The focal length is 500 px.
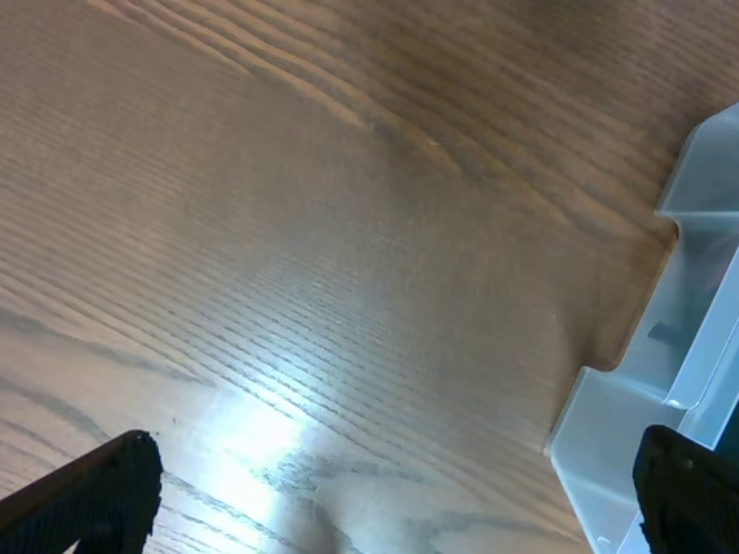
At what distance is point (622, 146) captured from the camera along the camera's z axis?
11.61 inches

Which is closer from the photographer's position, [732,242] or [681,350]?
[732,242]

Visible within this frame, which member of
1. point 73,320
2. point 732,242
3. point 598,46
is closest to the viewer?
point 732,242

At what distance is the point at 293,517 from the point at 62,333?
0.184 m

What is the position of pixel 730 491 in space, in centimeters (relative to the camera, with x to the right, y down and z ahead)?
(5.0, 3.0, 6.7)

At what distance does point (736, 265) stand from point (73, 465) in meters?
0.232

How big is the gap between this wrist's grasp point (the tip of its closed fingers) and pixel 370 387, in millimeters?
218

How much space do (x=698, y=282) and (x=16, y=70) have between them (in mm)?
411

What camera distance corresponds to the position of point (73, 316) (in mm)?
312

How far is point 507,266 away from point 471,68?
0.120 meters

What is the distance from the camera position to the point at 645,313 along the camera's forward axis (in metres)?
0.300

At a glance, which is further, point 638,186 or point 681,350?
point 638,186

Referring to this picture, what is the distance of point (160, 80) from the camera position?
29.8 centimetres

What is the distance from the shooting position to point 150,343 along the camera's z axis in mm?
312

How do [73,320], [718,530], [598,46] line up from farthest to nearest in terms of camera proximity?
[73,320], [598,46], [718,530]

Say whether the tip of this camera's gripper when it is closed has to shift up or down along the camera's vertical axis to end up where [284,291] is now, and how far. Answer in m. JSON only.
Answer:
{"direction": "up", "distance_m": 0.025}

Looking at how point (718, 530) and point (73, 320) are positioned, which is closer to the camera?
point (718, 530)

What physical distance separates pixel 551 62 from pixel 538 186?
2.90 inches

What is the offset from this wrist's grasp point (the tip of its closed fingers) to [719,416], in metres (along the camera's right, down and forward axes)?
(0.122, 0.016, 0.077)

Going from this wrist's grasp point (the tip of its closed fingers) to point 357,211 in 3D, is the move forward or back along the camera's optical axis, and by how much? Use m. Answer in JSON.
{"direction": "forward", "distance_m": 0.207}

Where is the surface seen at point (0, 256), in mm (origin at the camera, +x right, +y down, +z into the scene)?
(-224, -13, 310)

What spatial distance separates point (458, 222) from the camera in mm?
301

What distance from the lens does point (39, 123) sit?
0.992 feet

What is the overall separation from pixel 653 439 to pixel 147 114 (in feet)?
1.011

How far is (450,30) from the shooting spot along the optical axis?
0.292m

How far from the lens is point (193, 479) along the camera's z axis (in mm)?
319

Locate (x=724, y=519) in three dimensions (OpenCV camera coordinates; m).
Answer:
(0.048, 0.033, 0.065)
